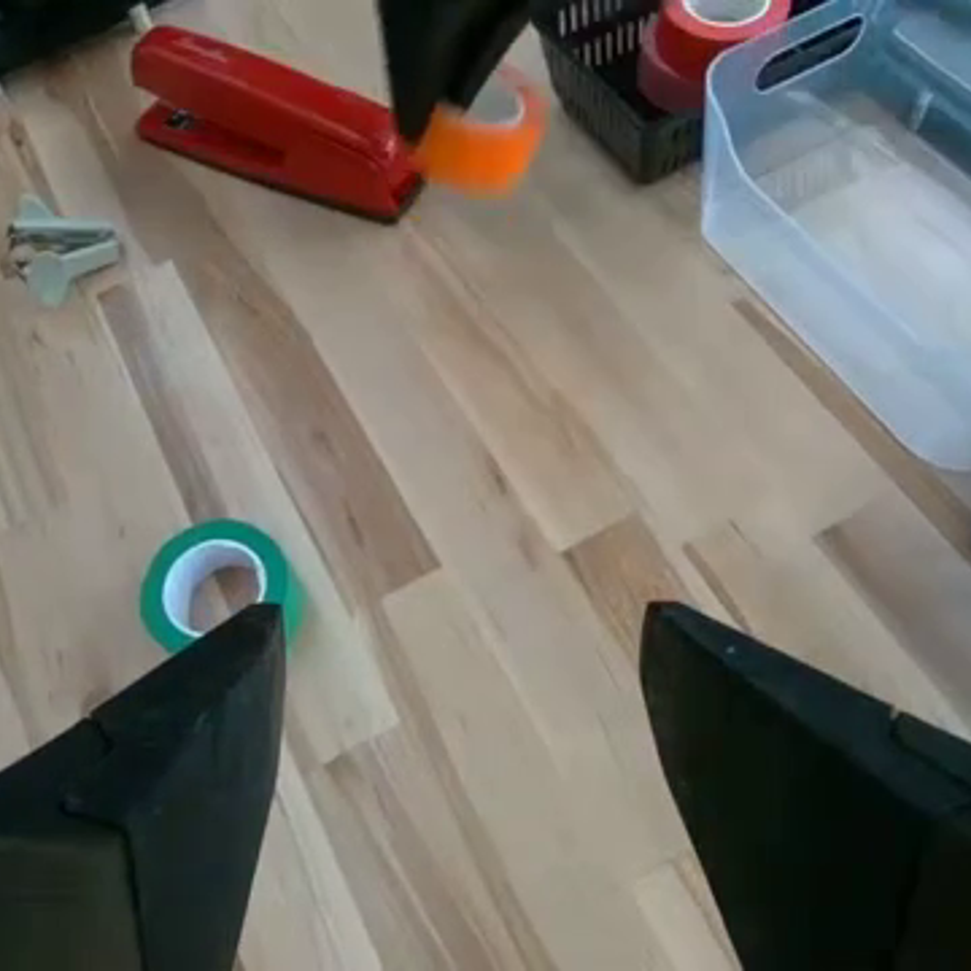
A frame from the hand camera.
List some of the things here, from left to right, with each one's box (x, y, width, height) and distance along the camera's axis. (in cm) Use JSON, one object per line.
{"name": "light blue clip", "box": [8, 194, 113, 113], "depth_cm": 46.6}
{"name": "red stapler", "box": [132, 27, 291, 197], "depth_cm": 45.9}
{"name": "green tape roll", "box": [140, 521, 165, 132], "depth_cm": 35.7}
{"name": "black plastic basket", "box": [531, 0, 170, 183], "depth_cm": 47.2}

